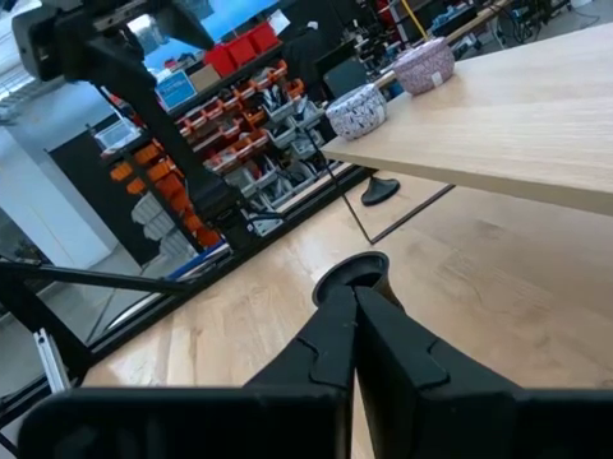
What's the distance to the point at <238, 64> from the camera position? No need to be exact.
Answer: About 2298 millimeters.
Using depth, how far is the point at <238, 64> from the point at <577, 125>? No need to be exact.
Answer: About 2321 millimeters.
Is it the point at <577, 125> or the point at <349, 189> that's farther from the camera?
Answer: The point at <349, 189>.
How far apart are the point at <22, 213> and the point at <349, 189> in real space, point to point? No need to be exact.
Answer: About 4628 millimeters.
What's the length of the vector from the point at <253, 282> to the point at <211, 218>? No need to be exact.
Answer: About 149 millimeters.
